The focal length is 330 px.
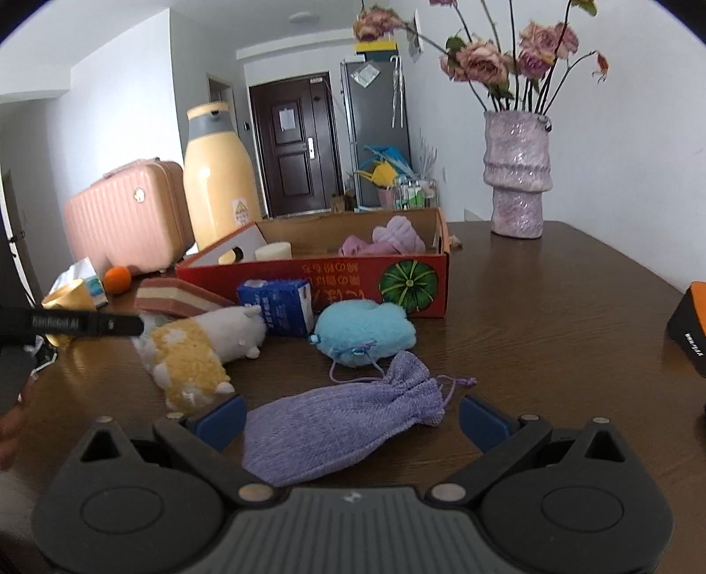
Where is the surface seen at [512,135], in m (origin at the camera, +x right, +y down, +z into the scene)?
(0.275, -0.315, 0.462)

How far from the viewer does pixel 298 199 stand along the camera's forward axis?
466.0 centimetres

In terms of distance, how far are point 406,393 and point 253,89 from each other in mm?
5176

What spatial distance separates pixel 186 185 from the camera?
0.524 metres

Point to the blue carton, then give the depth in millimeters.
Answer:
(276, 305), 319 millimeters

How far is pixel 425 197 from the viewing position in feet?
6.491

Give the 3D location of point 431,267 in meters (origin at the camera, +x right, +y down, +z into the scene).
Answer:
(0.074, -0.047, 0.309)

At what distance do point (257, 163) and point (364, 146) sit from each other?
231.8 cm

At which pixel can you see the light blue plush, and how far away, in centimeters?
(364, 331), 27.1 centimeters

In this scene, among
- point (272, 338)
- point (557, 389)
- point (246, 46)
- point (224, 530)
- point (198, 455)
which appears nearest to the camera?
point (224, 530)

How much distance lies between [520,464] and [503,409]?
0.162 metres

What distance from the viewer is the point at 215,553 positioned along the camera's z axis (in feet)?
0.133

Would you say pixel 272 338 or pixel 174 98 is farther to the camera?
pixel 174 98

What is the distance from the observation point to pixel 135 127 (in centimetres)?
212.7

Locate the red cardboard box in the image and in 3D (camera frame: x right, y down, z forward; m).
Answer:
[353, 277], at (-0.001, -0.039, 0.327)

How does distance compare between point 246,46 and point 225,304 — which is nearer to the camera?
point 225,304

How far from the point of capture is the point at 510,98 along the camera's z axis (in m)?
0.427

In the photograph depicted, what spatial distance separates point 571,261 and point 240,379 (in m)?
0.500

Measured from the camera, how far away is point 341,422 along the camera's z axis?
183mm

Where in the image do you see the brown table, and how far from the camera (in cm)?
(551, 309), 32.7 cm

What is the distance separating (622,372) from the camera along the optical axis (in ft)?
0.723

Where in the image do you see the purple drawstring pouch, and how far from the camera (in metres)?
(339,424), 0.182 metres
